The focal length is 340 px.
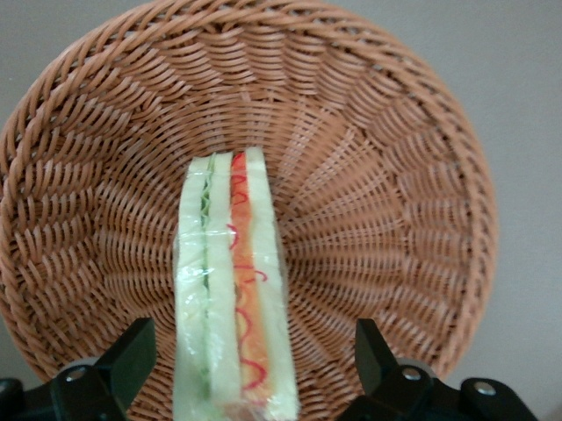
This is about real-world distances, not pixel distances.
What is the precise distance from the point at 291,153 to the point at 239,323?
117 mm

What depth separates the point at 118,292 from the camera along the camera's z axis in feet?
0.799

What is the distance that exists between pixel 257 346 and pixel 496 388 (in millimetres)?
85

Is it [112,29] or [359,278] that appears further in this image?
[359,278]

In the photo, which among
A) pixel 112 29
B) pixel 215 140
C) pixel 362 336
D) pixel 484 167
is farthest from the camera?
pixel 215 140

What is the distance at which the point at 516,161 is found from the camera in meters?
0.238

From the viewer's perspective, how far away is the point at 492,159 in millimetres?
237

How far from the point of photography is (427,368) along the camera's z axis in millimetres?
109

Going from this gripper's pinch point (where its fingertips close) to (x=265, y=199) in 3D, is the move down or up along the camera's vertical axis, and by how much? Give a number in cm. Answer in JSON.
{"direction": "up", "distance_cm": 6.1}

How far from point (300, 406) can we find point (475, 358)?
14.9 cm

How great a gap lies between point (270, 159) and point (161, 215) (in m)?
0.083

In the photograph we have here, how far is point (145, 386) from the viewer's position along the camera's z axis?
0.243 metres

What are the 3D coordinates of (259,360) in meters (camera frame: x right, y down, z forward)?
(-0.010, 0.059, 0.139)

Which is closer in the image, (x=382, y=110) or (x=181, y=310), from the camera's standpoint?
(x=181, y=310)

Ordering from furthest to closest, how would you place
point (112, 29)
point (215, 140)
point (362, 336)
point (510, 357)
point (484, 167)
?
point (510, 357), point (215, 140), point (484, 167), point (112, 29), point (362, 336)

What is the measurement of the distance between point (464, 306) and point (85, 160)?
25.0 cm

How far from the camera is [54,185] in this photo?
20.2 cm

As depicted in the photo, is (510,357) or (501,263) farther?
(510,357)

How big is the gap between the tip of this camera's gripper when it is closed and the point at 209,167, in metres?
0.096

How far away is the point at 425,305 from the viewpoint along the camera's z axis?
0.747ft

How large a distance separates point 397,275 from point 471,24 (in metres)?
0.172

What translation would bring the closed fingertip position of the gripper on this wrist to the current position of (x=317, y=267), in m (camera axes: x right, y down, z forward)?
(0.036, -0.015, 0.077)

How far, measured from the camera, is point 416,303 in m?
0.233

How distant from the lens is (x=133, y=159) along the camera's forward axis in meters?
0.221

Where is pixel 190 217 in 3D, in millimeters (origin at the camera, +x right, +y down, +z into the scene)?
(-49, 1, 180)

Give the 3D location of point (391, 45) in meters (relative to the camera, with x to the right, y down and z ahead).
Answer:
(0.054, -0.085, 0.169)

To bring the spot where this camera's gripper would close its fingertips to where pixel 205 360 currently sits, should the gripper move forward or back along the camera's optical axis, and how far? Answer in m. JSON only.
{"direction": "back", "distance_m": 0.027}
